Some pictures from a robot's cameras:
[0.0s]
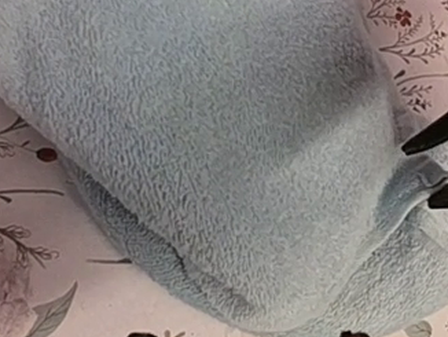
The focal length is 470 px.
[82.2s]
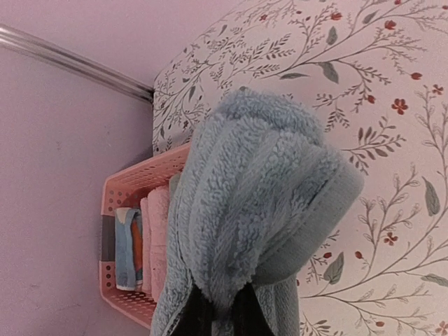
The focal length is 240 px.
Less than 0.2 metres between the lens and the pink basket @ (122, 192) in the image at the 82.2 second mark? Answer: No.
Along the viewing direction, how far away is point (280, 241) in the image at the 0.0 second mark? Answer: Approximately 0.19 metres.
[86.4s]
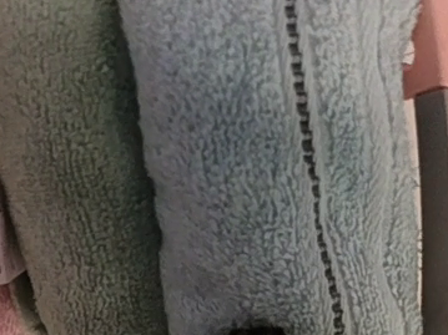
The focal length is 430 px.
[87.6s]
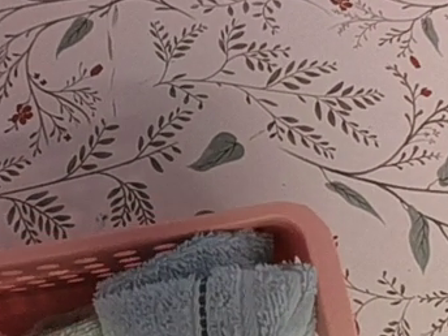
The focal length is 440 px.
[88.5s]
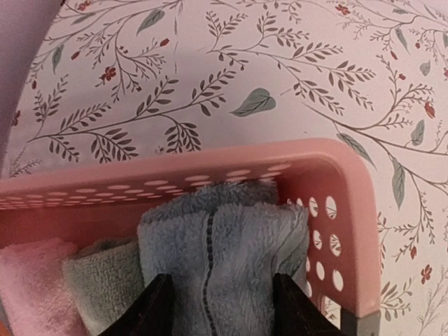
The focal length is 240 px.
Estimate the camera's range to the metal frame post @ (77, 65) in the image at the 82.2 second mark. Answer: Approximately 0.42 metres.
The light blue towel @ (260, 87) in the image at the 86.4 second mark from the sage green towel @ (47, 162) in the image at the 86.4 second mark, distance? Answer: Approximately 0.06 metres.
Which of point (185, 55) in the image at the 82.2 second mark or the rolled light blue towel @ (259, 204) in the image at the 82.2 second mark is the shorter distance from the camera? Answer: The rolled light blue towel @ (259, 204) in the image at the 82.2 second mark.
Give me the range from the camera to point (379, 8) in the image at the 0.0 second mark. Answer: Approximately 0.26 metres.
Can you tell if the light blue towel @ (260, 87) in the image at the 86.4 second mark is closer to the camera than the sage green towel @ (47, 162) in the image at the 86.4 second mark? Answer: Yes.
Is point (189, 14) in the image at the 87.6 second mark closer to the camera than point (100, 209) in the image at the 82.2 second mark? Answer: Yes.
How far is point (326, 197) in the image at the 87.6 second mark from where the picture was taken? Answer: Approximately 0.25 metres.
